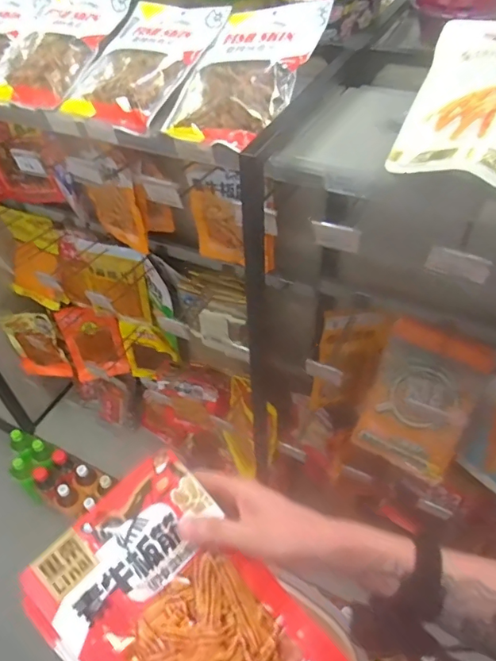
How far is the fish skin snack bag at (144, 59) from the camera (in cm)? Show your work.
Opposite edges: (60, 111), (230, 8)
Real span ≈ 28.2 cm
Apparent span = √((230 - 60)² + (111 - 8)²) = 199 px
Focal length ≈ 500 px
Depth = focal length · real span / apparent span = 500 · 28.2 / 199 = 70.9 cm
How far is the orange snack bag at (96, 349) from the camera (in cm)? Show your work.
Opposite edges: (70, 306), (91, 382)
Real span ≈ 22.7 cm
Apparent span = √((91 - 70)² + (382 - 306)²) = 79 px
Depth = focal length · real span / apparent span = 500 · 22.7 / 79 = 143.7 cm
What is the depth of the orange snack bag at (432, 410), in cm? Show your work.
Opposite edges: (451, 333), (391, 464)
Real span ≈ 26.7 cm
Apparent span = √((451 - 391)² + (464 - 333)²) = 144 px
Depth = focal length · real span / apparent span = 500 · 26.7 / 144 = 92.7 cm
